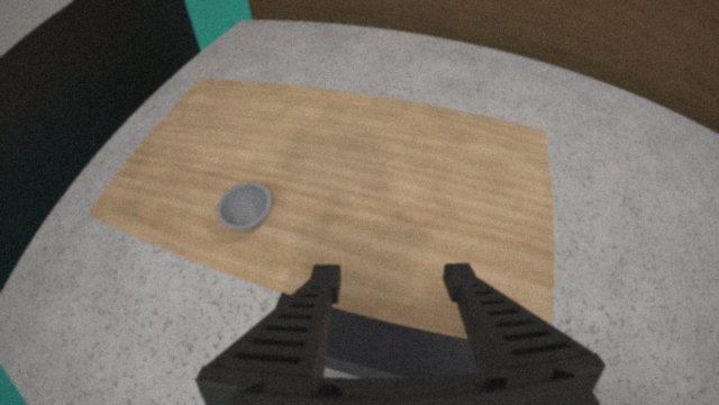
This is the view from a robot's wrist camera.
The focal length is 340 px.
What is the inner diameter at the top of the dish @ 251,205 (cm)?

Approximately 5.0 cm

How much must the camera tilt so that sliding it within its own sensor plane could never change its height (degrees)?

Approximately 37°

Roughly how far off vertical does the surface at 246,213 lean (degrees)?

Approximately 90°

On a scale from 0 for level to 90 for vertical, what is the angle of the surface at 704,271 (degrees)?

Approximately 0°

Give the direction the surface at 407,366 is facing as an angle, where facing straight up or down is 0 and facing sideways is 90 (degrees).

Approximately 0°

